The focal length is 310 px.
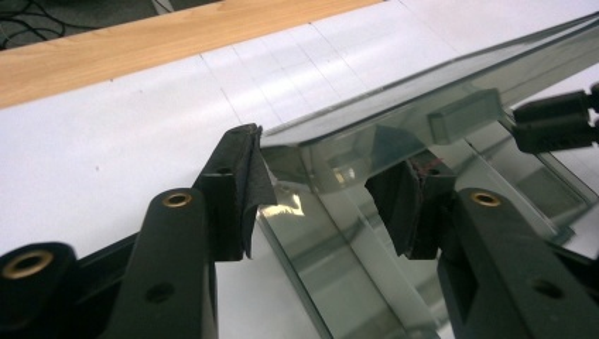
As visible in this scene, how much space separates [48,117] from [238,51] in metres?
0.167

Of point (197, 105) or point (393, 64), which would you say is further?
point (393, 64)

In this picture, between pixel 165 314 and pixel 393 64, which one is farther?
pixel 393 64

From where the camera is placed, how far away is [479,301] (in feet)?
0.205

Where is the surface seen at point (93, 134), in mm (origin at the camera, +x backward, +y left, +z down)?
(-235, 159, -27)

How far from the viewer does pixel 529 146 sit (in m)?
0.216

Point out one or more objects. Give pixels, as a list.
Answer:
- lid [394,106]

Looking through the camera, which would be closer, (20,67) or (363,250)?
(363,250)

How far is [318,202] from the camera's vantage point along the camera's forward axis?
0.221 meters

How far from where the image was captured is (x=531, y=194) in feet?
0.743

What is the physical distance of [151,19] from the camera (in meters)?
0.339

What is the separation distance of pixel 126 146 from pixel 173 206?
18.9 cm

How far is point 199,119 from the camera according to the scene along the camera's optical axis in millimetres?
252

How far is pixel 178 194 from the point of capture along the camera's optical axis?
0.080m

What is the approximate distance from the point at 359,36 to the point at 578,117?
206 mm

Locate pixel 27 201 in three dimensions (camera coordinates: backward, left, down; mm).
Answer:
(-204, 183, 21)

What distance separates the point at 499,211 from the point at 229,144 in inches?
3.08

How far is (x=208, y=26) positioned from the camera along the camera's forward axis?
0.336 m
